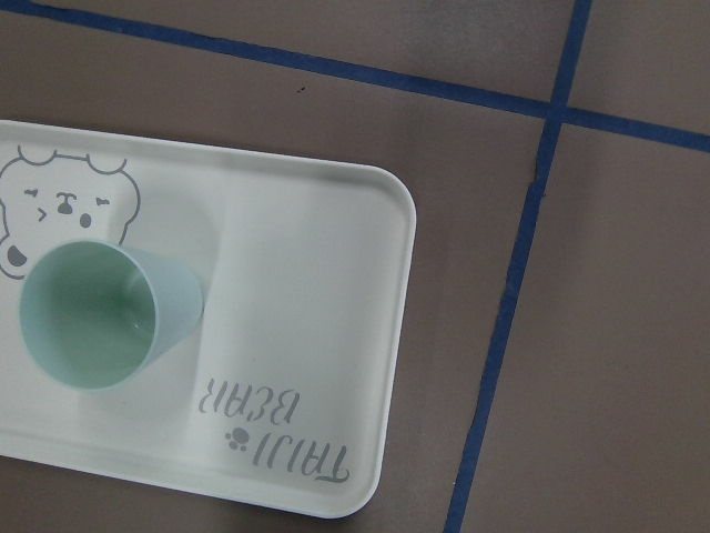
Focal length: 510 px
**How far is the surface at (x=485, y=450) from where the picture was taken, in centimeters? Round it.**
32 centimeters

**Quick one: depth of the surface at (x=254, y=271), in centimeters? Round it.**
33 centimeters

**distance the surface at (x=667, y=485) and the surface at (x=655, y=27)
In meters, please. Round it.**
0.28 meters

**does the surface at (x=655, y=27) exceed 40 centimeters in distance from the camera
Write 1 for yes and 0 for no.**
0

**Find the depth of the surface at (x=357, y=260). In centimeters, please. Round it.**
33 centimeters

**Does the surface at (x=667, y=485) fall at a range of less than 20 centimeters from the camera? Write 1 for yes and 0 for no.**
0

